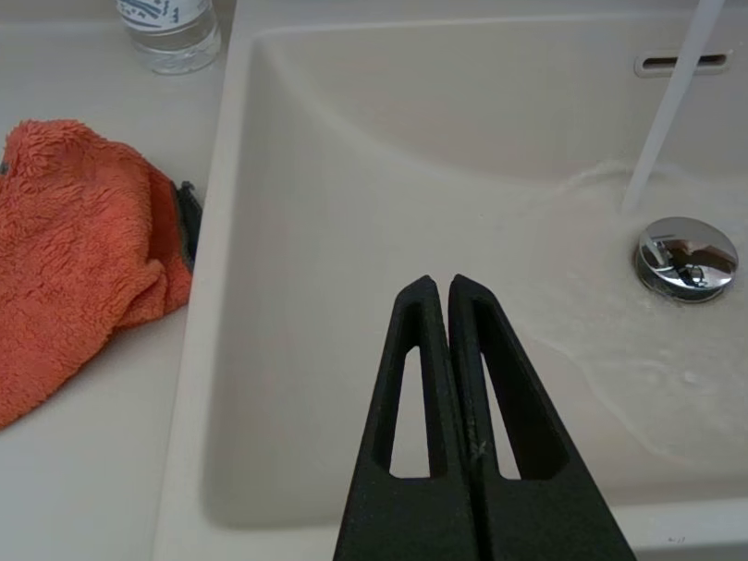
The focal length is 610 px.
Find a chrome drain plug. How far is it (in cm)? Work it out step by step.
Location: (686, 258)
Opposite edges: (637, 240), (733, 278)
Apparent size = sqrt((733 - 637)^2 + (278 - 240)^2) = 103 px
True size ≈ 6.7 cm
Distance from the camera = focal length * true size / apparent size = 610 * 6.7 / 103 = 39.7 cm
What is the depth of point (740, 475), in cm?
32.6
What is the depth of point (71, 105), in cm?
44.3
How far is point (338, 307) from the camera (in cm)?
36.1
